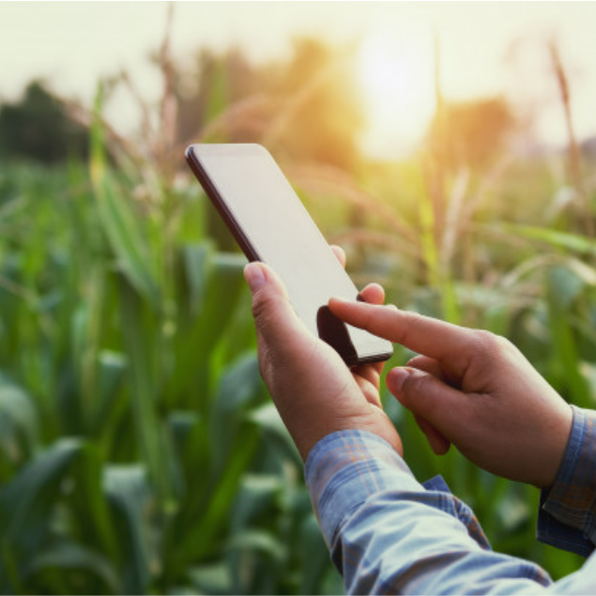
(1) What's the z-distance of the surface at (319, 301) from the camera in metres? Format: JSON
Solution: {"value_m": 0.746}
(2) Find the real distance, not the image one, between the surface at (265, 207) and the smartphone near (282, 239). [metres] Format: JSON
Solution: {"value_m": 0.021}
(3) The surface at (319, 301) and the surface at (229, 159): distance in metres? Format: JSON
Solution: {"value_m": 0.099}
(4) What distance is the smartphone near (282, 239) from the camera at in metres? Format: JSON
Solution: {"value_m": 0.764}
